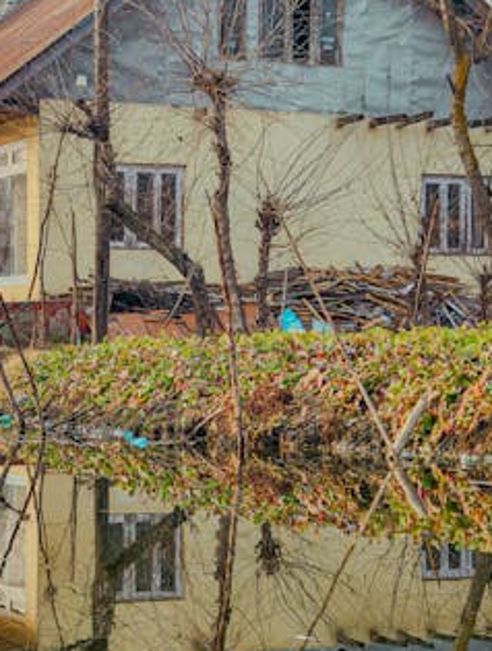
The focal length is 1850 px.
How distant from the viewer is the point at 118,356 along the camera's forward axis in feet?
63.0

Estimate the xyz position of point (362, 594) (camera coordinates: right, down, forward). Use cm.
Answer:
(54, 124, 858)

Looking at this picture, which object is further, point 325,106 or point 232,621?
point 325,106

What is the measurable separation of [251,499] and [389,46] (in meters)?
17.8

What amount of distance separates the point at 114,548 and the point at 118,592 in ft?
4.96

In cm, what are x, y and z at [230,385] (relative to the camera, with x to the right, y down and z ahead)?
(-14, 55, 1688)

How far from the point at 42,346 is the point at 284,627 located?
15.8 metres

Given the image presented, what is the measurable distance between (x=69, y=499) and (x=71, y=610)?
4611 millimetres

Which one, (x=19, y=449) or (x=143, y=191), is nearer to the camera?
(x=19, y=449)

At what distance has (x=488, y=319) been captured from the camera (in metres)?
24.0

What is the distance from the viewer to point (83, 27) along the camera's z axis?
2577cm

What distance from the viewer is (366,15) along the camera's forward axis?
2919cm

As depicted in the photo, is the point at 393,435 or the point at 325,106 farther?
the point at 325,106

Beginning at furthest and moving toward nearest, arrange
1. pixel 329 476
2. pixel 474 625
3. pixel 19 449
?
pixel 19 449
pixel 329 476
pixel 474 625

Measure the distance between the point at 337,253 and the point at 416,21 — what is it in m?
4.04

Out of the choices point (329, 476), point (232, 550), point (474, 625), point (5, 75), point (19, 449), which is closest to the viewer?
point (474, 625)

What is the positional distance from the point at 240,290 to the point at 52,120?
357cm

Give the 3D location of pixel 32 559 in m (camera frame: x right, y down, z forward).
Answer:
(-1.16, 1.27, 10.06)

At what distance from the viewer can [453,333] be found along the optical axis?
15429mm

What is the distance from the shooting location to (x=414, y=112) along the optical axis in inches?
1160

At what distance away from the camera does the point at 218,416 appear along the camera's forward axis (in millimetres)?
16729

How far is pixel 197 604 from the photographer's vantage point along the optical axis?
27.3 feet

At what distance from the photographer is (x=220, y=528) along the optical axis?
11102 mm
